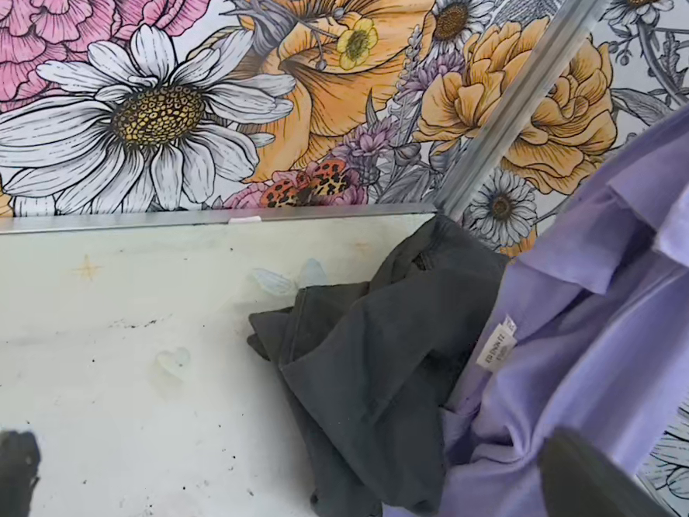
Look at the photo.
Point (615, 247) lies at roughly 30.0 centimetres from the camera.
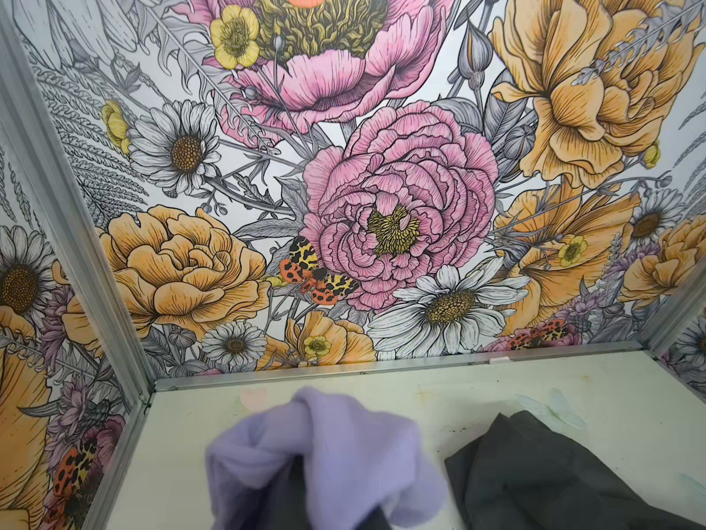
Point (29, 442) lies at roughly 34.2 centimetres from the camera.
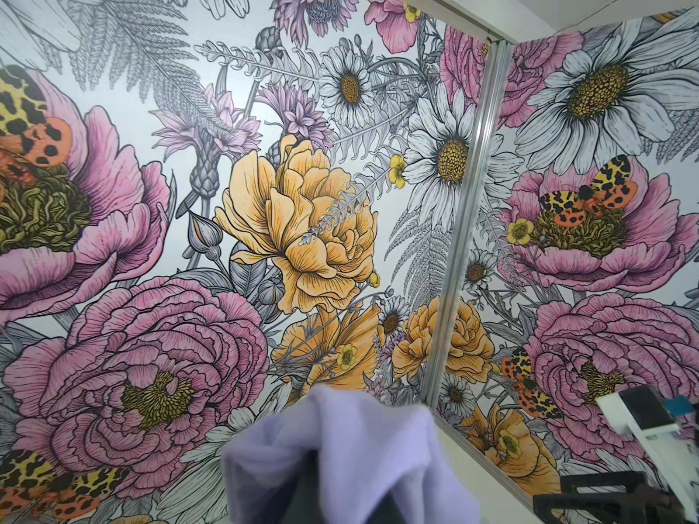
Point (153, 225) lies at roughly 39.9 centimetres from the camera.
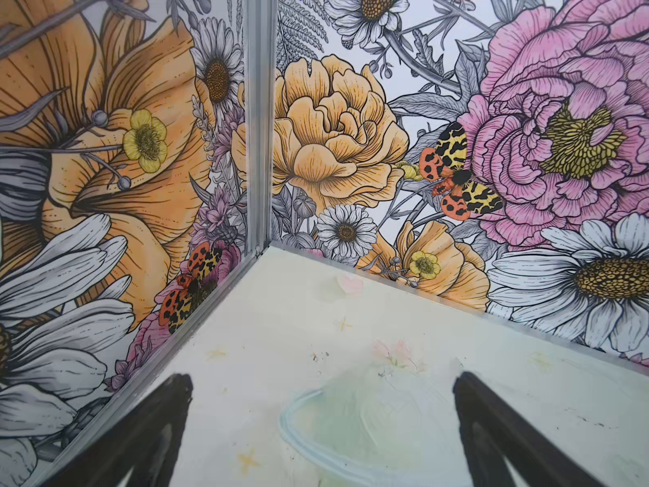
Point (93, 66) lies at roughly 23.9 centimetres from the camera.
